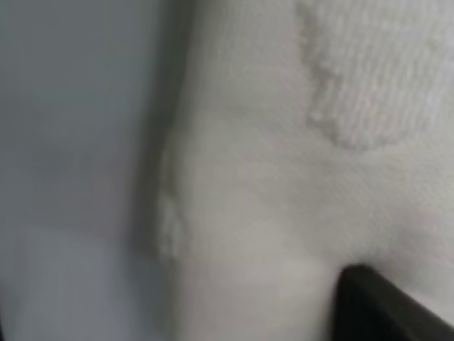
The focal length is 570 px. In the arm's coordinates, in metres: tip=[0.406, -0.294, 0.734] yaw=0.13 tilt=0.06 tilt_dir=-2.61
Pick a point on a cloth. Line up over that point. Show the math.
Cloth: at (310, 163)
Where the gripper would land: (167, 281)
Error right in the image: about 0.023 m
Error up in the image: about 0.035 m
Image right, in the arm's axes = (cos(yaw), sin(yaw)) = (cos(0.13), sin(0.13)) = (0.992, 0.130)
Image up, in the arm's axes = (-sin(yaw), cos(yaw)) = (-0.130, 0.992)
Move = error right * image right + error up * image up = 0.023 * (0.992, 0.130) + 0.035 * (-0.130, 0.992) = (0.018, 0.038) m
Goal = tip + move = (0.406, -0.294) + (0.018, 0.038) = (0.424, -0.256) m
Distance to move = sqrt(0.018^2 + 0.038^2) = 0.042 m
Already lined up (within 0.02 m)? 0.042 >= 0.02, so no
